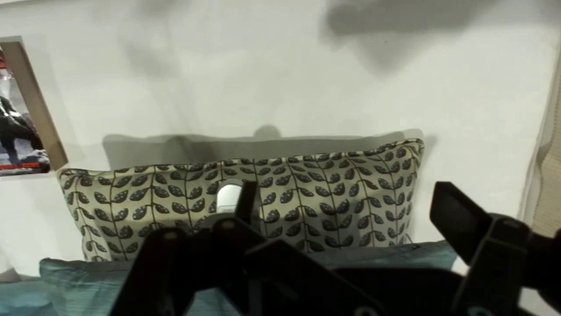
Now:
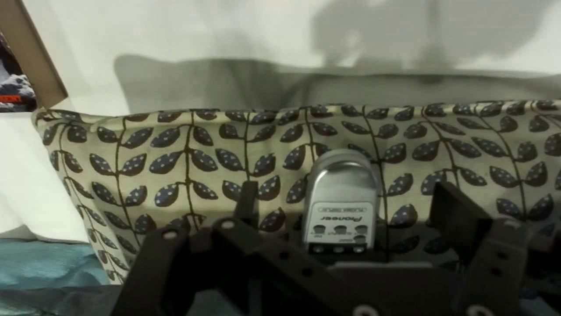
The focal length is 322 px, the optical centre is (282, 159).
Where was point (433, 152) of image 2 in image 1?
[287, 180]
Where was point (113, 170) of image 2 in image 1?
[108, 200]
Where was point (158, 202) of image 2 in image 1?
[134, 217]
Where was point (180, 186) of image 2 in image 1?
[148, 207]
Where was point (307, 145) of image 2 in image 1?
[219, 180]
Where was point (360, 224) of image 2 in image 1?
hidden
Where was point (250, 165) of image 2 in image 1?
[187, 193]
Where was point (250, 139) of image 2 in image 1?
[188, 179]
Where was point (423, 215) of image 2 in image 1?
[282, 214]
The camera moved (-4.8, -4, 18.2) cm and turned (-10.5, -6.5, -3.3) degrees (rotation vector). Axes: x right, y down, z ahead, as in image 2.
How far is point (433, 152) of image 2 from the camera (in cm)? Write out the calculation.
Match in image 1: (287, 180)
Lens distortion: small
Without the rotation = (287, 180) rotated by (10.5, 6.5, 3.3) degrees = (324, 122)
Shift in x = 324 - 433 = -109 px
Pixels from centre = 324 - 282 = 42 px
Depth = (focal length * move right - pixels from centre * move ahead) / shift = (322 * (-4.8) - 42 * 18.2) / (-109) = (-1545.6 - 764.4) / (-109) = -2310 / (-109) = 21.2 cm
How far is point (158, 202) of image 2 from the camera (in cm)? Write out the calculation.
Match in image 1: (134, 217)
Lens distortion: small
Without the rotation = (134, 217) rotated by (10.5, 6.5, 3.3) degrees = (177, 149)
Shift in y = 149 - 202 = -53 px
Pixels from centre = 149 - 159 = -10 px
Depth = (focal length * move down - pixels from centre * move ahead) / shift = (322 * (-4) - (-10) * 18.2) / (-53) = (-1288 - (-182)) / (-53) = -1106 / (-53) = 20.9 cm
